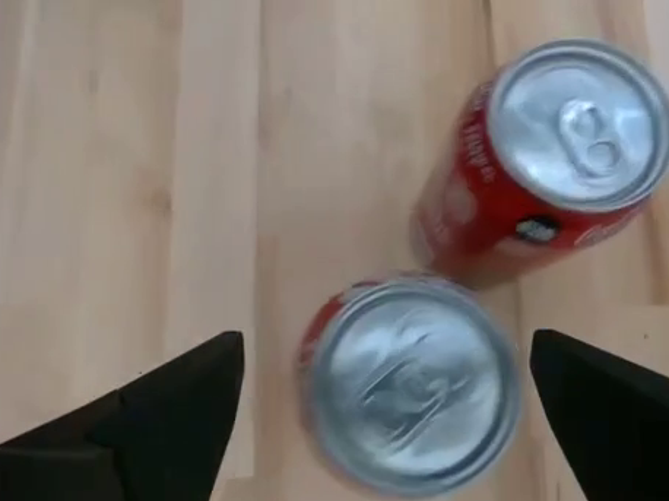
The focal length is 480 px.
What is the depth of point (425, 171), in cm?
26.3
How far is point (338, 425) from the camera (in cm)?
12.1
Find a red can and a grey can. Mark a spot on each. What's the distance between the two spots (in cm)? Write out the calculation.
Red can: at (548, 174), depth ≈ 13.5 cm
Grey can: at (408, 371), depth ≈ 12.2 cm
Difference across the image ≈ 6.7 cm
Depth difference = 13.5 - 12.2 = 1.3 cm
Straight-line distance = sqrt(difference across the image^2 + depth difference^2) = sqrt(6.7^2 + 1.3^2) = 6.8 cm
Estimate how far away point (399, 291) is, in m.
0.127
